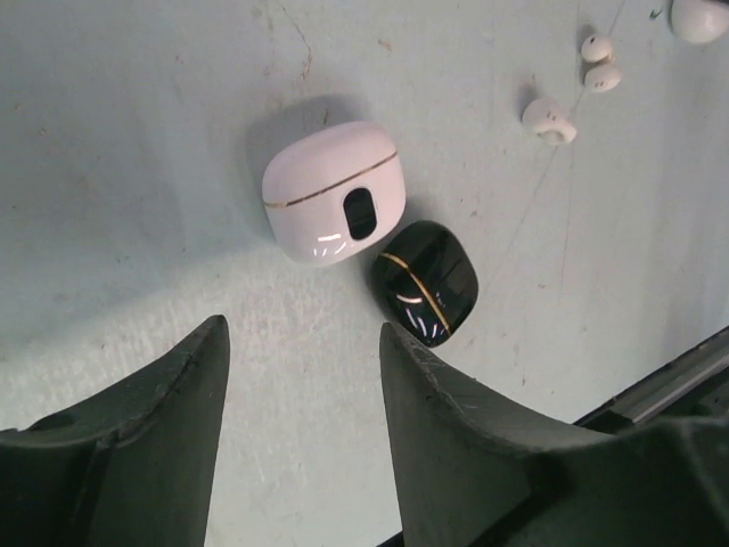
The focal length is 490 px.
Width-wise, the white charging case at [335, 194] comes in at 5cm.
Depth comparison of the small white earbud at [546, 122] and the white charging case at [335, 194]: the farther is the small white earbud.
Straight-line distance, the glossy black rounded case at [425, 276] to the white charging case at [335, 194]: 6cm.
